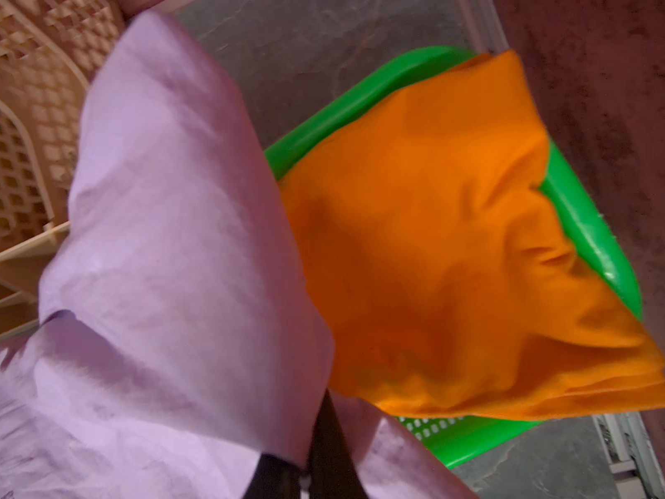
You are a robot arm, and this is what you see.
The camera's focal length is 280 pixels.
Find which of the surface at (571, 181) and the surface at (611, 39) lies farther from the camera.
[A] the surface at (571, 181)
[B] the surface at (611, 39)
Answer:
[B] the surface at (611, 39)
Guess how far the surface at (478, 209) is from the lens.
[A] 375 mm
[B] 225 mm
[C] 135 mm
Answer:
[B] 225 mm
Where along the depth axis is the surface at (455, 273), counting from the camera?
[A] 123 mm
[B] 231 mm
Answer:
[B] 231 mm
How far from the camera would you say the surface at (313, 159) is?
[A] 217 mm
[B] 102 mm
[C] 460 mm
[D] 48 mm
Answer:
[A] 217 mm
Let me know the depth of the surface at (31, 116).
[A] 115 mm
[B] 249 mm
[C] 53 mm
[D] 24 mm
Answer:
[B] 249 mm
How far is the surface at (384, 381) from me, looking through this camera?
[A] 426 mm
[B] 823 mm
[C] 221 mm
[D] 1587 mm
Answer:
[C] 221 mm
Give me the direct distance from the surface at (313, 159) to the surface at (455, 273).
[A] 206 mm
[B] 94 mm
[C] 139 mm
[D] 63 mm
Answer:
[C] 139 mm
